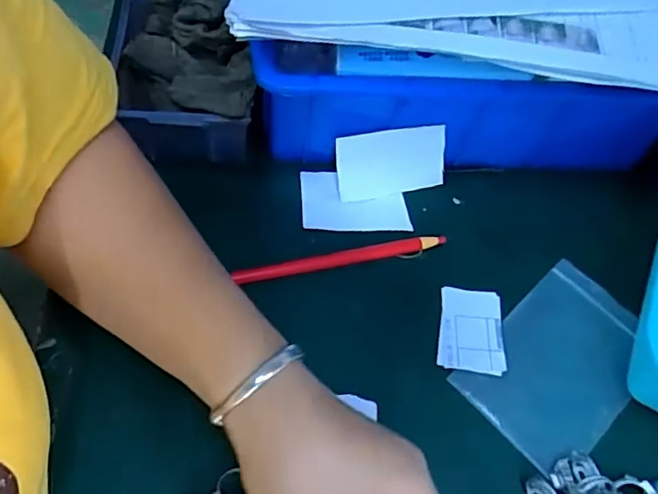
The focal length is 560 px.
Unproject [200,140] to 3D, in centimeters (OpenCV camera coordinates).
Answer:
(-8.5, -7.1, 36.0)

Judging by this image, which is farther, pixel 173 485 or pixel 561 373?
pixel 561 373

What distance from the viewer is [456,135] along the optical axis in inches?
15.34

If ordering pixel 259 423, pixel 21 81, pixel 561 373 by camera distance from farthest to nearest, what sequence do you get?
pixel 561 373 → pixel 259 423 → pixel 21 81

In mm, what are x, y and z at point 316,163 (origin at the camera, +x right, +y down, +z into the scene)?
(-9, -59, 396)

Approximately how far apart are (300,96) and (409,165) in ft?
0.332

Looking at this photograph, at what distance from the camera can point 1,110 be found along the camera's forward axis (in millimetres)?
181

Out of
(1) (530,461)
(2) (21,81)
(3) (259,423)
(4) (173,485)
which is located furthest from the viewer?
(1) (530,461)

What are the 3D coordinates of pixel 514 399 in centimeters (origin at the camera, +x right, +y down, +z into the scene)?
(10.6, 8.7, 33.3)

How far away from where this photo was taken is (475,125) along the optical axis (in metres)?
0.378

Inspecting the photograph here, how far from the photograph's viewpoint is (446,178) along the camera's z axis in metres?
0.407

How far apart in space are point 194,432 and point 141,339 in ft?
0.211

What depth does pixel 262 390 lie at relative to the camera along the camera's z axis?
234 millimetres

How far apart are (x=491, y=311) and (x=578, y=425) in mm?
78

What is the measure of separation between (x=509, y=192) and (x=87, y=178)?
0.291 metres

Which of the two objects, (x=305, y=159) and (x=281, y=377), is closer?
(x=281, y=377)

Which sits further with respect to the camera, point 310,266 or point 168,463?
point 310,266

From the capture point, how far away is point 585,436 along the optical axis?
33.0 centimetres

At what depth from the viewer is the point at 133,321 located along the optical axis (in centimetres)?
26.0

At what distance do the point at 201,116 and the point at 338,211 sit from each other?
11.1cm

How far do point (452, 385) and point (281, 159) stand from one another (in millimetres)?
188

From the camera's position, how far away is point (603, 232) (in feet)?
1.279

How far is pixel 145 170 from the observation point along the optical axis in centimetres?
28.2
